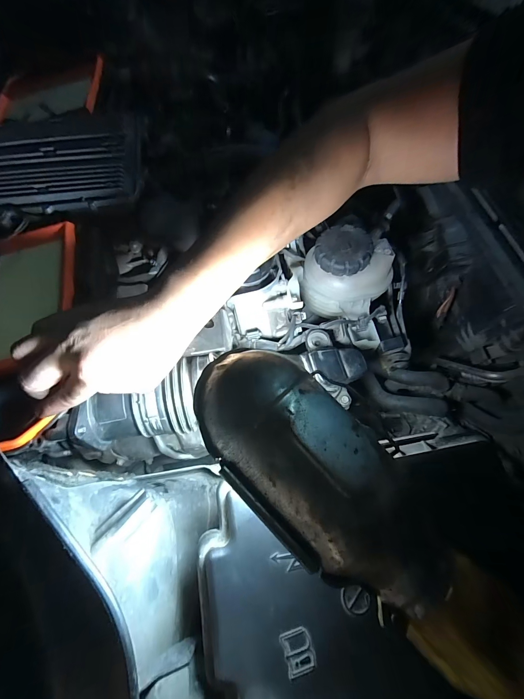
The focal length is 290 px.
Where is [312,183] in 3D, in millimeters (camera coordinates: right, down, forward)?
(44, -144, 253)

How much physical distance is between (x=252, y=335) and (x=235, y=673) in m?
0.271

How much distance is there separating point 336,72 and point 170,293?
0.770m

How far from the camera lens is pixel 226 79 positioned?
590 millimetres

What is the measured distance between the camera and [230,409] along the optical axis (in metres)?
0.154

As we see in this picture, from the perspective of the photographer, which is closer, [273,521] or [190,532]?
[273,521]

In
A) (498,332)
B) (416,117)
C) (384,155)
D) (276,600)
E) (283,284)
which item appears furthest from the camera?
(498,332)

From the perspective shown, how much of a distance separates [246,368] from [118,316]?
0.418 ft

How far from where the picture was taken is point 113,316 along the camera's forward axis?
0.749ft

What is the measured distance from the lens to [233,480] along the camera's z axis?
0.152 meters

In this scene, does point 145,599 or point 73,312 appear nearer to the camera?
point 145,599

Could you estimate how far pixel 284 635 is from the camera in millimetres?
177

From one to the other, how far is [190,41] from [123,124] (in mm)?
385

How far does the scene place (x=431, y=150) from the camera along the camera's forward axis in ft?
0.775

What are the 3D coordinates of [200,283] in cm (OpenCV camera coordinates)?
(-5.3, -5.7, 25.1)

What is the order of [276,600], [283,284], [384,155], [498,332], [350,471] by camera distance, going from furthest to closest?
[498,332] → [283,284] → [384,155] → [276,600] → [350,471]

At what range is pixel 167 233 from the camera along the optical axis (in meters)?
0.368

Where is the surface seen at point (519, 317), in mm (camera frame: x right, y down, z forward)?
(352, -44, 399)

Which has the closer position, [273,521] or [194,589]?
[273,521]

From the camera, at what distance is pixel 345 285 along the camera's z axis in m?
0.368

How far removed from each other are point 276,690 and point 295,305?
0.305 m

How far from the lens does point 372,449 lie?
157 millimetres

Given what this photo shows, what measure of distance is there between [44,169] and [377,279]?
431 mm
